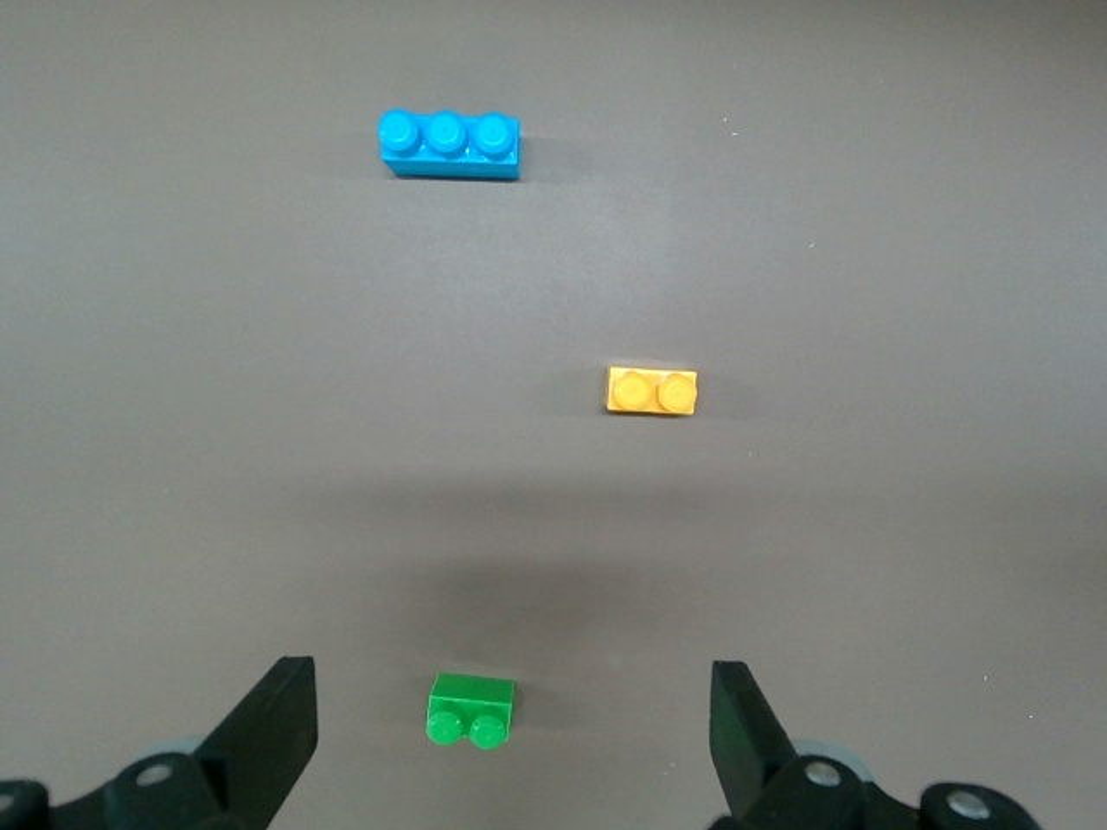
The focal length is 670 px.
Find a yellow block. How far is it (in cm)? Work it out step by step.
Location: (635, 389)
Edges: (608, 389), (696, 393)
Span in pixels = sqrt((696 - 608)^2 + (393 - 389)^2) = 88 px
True span ≈ 6.2 cm
Distance from the camera = focal length * true span / span in pixels = 670 * 6.2 / 88 = 47.2 cm
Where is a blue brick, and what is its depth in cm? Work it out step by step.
Location: (447, 146)
Edges: (380, 142), (518, 147)
Span in pixels = sqrt((518 - 380)^2 + (147 - 142)^2) = 138 px
True span ≈ 9.3 cm
Distance from the camera = focal length * true span / span in pixels = 670 * 9.3 / 138 = 45.2 cm
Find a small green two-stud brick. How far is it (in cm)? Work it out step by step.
Location: (467, 704)
Edges: (429, 706), (510, 716)
Span in pixels = sqrt((510 - 429)^2 + (716 - 706)^2) = 82 px
True span ≈ 6.1 cm
Distance from the camera = focal length * true span / span in pixels = 670 * 6.1 / 82 = 49.8 cm
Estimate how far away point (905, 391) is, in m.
0.521
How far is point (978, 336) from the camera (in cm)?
51.7
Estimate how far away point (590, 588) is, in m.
0.533
